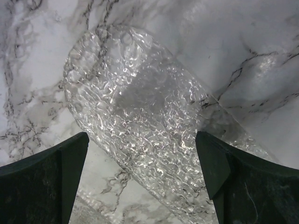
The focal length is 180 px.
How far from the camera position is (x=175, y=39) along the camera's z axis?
13.1 cm

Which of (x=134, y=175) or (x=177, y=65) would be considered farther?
(x=134, y=175)

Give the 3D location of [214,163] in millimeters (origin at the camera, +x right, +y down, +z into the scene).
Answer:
(39, 30, 110)

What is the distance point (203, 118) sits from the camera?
149 mm

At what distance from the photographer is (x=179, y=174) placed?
0.178m

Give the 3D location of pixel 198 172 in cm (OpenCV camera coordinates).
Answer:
(4.5, 5.5, 17.1)

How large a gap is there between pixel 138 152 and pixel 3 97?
16.9cm

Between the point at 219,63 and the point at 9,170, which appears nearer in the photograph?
the point at 9,170

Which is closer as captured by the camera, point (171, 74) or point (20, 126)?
point (171, 74)

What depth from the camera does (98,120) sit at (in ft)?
0.594

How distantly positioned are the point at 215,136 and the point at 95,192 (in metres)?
0.164

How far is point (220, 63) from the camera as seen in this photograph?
12.9 cm

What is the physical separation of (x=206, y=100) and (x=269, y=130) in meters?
0.052

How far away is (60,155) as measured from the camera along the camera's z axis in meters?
0.101

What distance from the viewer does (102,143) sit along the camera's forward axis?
192mm

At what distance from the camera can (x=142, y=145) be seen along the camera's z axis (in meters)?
0.177

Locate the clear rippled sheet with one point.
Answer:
(140, 122)

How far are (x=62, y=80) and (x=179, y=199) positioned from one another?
0.167m
